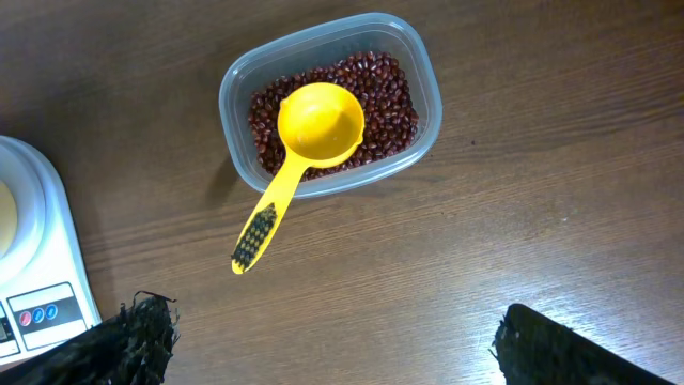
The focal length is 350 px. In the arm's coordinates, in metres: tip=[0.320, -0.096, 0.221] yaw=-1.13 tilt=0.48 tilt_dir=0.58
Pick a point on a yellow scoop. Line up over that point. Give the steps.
Yellow scoop: at (322, 111)
Spot straight below the gripper: (358, 241)
Error right in the picture: about -0.027 m
Error up in the picture: about 0.106 m
Picture right, in the arm's axes = (cos(yaw), sin(yaw)) = (cos(-1.13), sin(-1.13)) = (0.427, -0.904)
Picture up, in the arm's axes = (-sin(yaw), cos(yaw)) = (0.904, 0.427)
Move = error right * picture right + error up * picture up = -0.027 * (0.427, -0.904) + 0.106 * (0.904, 0.427) = (0.084, 0.070) m
Target = tip + move = (0.320, -0.096) + (0.084, 0.070) = (0.404, -0.026) m
Distance to move = sqrt(0.084^2 + 0.070^2) = 0.109 m
Lined up before the move (within 0.02 m)? 0.109 >= 0.02, so no
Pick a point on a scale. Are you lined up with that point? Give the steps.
Scale: at (48, 309)
Spot straight below the gripper: (358, 241)
Error right in the picture: about -0.297 m
Error up in the picture: about -0.069 m
Picture right, in the arm's axes = (cos(yaw), sin(yaw)) = (cos(-1.13), sin(-1.13)) = (0.427, -0.904)
Picture up, in the arm's axes = (-sin(yaw), cos(yaw)) = (0.904, 0.427)
Move = error right * picture right + error up * picture up = -0.297 * (0.427, -0.904) + (-0.069) * (0.904, 0.427) = (-0.189, 0.239) m
Target = tip + move = (0.320, -0.096) + (-0.189, 0.239) = (0.131, 0.143) m
Distance to move = sqrt((-0.189)^2 + 0.239^2) = 0.305 m
Lined up (within 0.02 m)? 0.305 >= 0.02, so no
